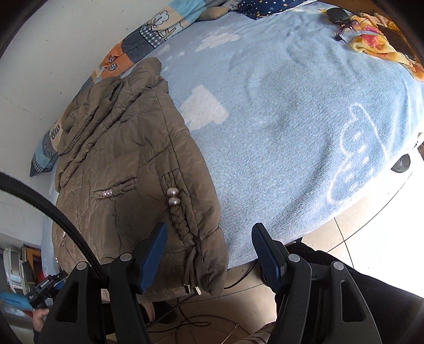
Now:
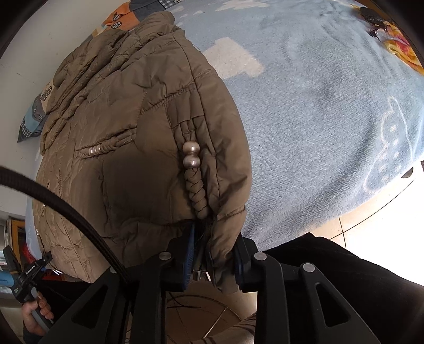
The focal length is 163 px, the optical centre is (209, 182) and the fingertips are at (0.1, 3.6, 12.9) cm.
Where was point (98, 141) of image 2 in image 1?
[109, 187]
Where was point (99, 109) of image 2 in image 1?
[107, 159]
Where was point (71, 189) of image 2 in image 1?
[90, 222]
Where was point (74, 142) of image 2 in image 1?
[89, 185]
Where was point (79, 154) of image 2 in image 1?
[95, 195]
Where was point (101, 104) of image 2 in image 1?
[108, 154]
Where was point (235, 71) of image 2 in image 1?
[206, 121]
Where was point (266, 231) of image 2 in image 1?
[241, 248]
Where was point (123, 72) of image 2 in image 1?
[122, 126]
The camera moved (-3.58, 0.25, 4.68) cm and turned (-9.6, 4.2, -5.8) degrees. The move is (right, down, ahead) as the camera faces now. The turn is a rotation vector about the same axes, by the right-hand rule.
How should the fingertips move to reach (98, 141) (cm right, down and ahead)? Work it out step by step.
Same point in image 1: (109, 187)
Lens distortion: too large to triangulate
Depth by eye ≈ 14.1 cm
Right of the camera ≈ -11.9 cm
Down from the camera ≈ -4.3 cm
Offset = (right, down, depth) - fingertips = (-11.9, -4.3, 14.1) - (0.1, 3.6, 12.9) = (-12.0, -7.9, 1.2) cm
Between the fingers? no
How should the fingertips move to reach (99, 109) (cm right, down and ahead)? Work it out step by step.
Same point in image 1: (107, 159)
Lens distortion: too large to triangulate
Depth by eye ≈ 16.0 cm
Right of the camera ≈ -14.2 cm
Down from the camera ≈ -9.5 cm
Offset = (right, down, depth) - fingertips = (-14.2, -9.5, 16.0) - (0.1, 3.6, 12.9) = (-14.3, -13.1, 3.1) cm
Between the fingers? no
